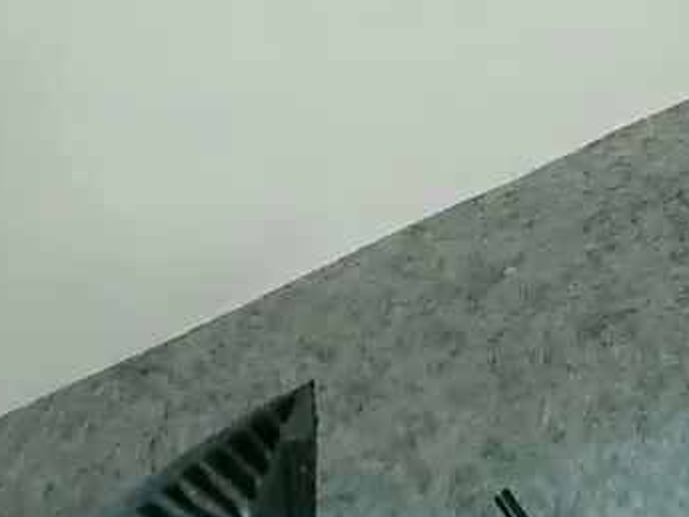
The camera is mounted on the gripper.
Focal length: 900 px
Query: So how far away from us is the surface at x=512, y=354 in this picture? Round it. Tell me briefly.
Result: Measured from the camera, the surface at x=512, y=354 is 11 in away.
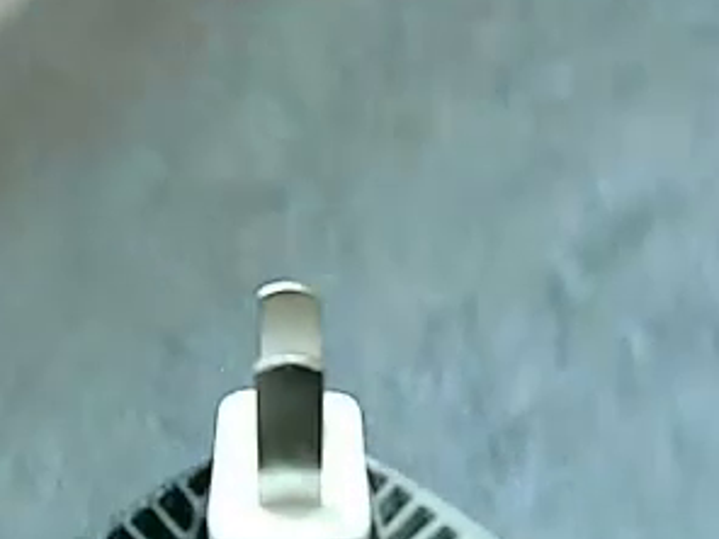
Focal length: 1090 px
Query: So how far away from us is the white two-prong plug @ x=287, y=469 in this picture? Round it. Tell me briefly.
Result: Measured from the camera, the white two-prong plug @ x=287, y=469 is 4 in away.
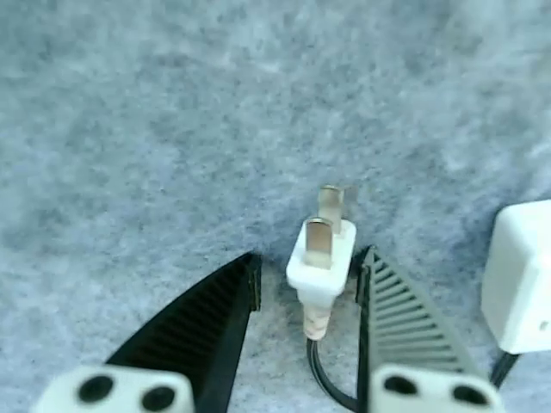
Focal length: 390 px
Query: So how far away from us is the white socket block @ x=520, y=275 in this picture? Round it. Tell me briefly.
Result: Measured from the camera, the white socket block @ x=520, y=275 is 5 in away.
